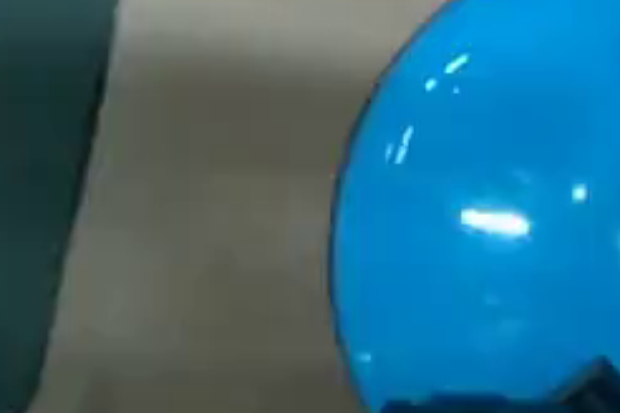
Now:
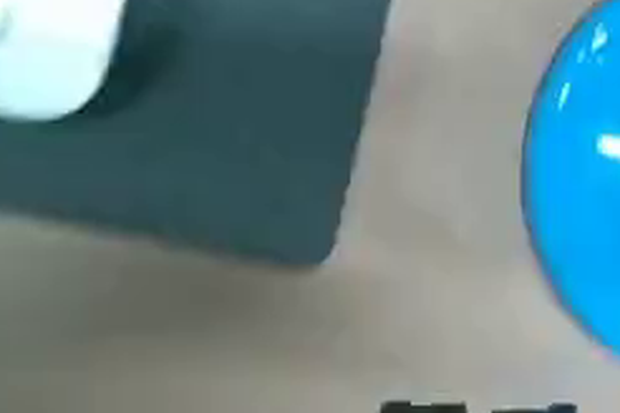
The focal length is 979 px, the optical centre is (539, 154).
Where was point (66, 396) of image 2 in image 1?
out of view
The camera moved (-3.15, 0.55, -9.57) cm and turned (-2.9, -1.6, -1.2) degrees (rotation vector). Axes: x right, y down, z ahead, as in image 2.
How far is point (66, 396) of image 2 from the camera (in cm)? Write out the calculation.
In image 1: out of view, so can't triangulate
Depth ≈ 26.7 cm
